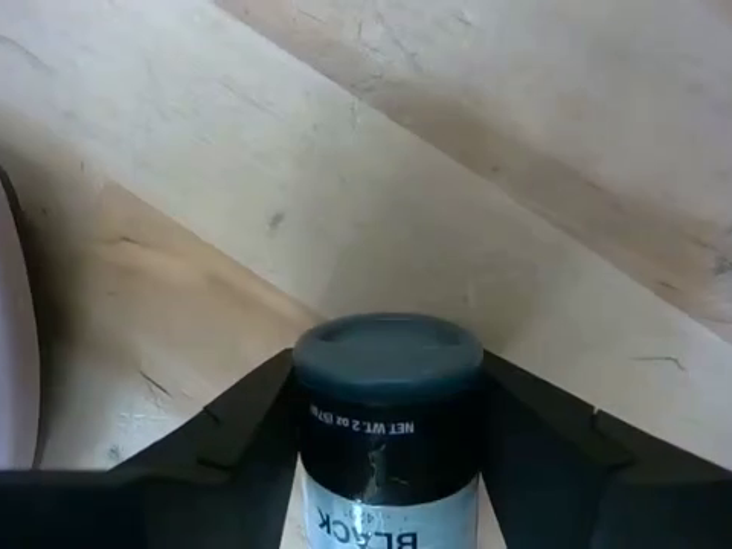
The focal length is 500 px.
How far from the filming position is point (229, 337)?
11.2 centimetres

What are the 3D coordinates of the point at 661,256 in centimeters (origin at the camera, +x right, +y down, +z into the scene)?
(5.9, -0.3, 10.1)

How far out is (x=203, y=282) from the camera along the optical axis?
4.31 inches

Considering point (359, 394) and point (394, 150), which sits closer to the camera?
point (359, 394)

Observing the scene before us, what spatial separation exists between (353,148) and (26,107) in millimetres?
73

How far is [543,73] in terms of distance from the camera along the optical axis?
3.77 inches

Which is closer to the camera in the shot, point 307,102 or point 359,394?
point 359,394

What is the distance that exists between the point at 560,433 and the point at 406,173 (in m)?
0.057

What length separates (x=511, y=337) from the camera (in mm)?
107

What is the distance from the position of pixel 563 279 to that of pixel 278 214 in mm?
61

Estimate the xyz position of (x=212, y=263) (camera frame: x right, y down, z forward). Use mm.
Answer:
(-34, -3, 108)

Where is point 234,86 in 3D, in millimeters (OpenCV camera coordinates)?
(-27, -39, 100)

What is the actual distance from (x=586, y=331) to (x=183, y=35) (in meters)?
0.103

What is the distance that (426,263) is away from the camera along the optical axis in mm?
105

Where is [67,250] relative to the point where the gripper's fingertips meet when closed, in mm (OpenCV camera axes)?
(-73, -26, 1)

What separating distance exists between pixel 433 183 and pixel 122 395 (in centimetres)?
8.9

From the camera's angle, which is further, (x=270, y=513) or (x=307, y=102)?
(x=307, y=102)

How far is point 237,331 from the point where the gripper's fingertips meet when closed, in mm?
35

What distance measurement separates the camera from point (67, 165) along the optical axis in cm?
10.6

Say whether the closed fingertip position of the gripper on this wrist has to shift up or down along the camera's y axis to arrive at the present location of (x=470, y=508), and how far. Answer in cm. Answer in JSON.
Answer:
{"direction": "down", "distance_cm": 2.2}

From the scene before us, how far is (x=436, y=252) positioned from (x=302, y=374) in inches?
1.54

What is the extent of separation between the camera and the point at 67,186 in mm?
107

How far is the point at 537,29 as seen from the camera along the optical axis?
0.094 m

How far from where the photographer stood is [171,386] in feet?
0.379

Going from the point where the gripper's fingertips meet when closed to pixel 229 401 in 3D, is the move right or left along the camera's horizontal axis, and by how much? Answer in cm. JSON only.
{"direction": "left", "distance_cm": 2.6}
